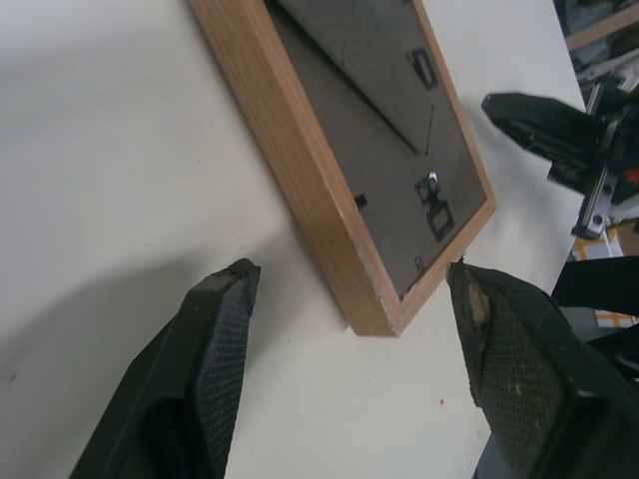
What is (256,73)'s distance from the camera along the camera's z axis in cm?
12.3

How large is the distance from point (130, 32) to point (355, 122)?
0.259 feet

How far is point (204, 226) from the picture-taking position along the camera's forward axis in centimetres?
12.5

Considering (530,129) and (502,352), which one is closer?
(502,352)

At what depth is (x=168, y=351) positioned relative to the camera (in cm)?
6.7

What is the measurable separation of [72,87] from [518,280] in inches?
4.83

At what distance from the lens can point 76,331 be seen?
0.320 ft

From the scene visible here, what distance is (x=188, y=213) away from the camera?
0.122m

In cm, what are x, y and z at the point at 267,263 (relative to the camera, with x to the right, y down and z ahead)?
(-1.9, 0.8, 14.1)

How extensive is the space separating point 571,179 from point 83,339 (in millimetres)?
292

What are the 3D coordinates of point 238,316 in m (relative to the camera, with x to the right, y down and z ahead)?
(-0.019, 0.017, 0.089)

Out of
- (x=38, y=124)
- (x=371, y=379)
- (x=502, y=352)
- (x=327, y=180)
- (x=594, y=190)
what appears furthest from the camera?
(x=594, y=190)

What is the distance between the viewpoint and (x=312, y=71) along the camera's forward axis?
0.131m

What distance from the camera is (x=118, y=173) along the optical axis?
0.359 ft

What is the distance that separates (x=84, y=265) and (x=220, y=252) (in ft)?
0.130

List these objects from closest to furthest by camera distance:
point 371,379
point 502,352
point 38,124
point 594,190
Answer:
point 502,352, point 38,124, point 371,379, point 594,190

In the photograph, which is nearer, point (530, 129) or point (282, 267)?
point (282, 267)

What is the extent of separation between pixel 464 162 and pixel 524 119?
0.068 metres

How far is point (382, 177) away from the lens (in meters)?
0.152

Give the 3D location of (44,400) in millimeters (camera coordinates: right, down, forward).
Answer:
(-66, 38, 92)

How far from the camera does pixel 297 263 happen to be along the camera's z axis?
151 millimetres

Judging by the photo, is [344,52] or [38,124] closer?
[38,124]

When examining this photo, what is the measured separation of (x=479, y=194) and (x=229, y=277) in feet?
0.560
